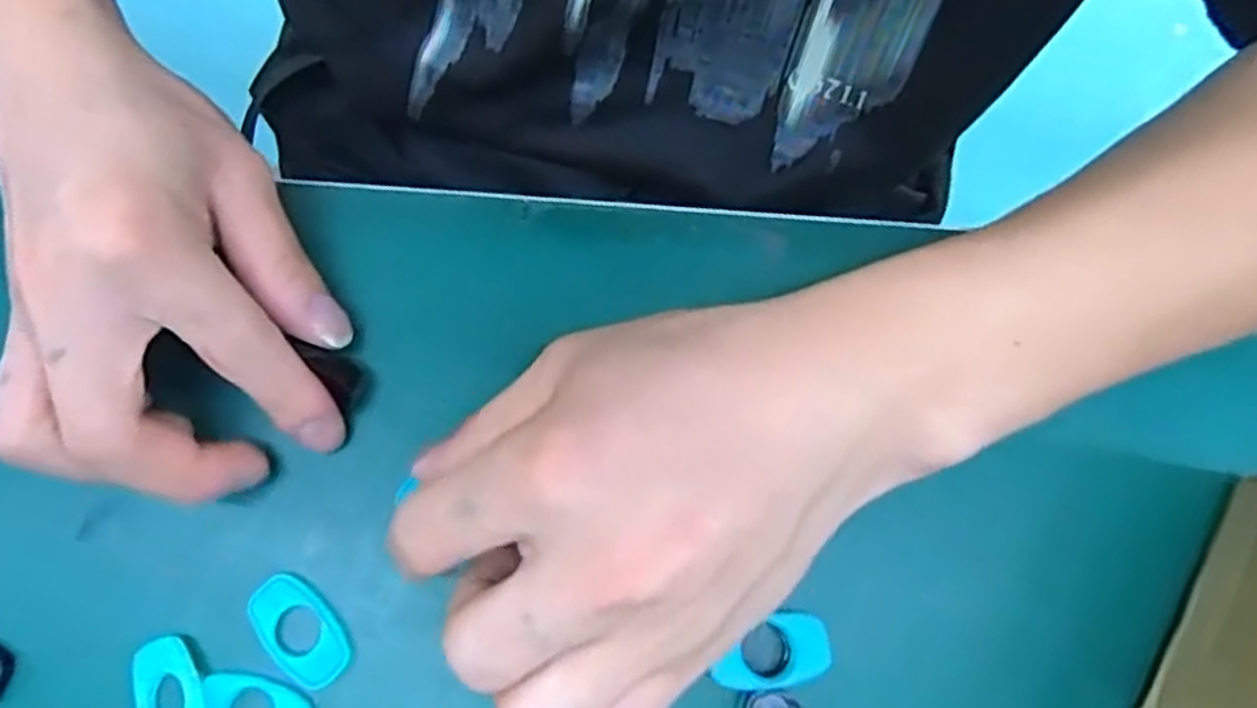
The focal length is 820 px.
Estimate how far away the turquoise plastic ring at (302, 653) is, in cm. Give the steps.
Edges: (264, 581), (335, 681)
Physical span ~ 3.5 cm
Span in the image = sqrt((335 - 264)**2 + (681 - 581)**2) = 123 px
Distance from the camera = focal length * physical span / span in the image = 820 * 3.5 / 123 = 23.3 cm
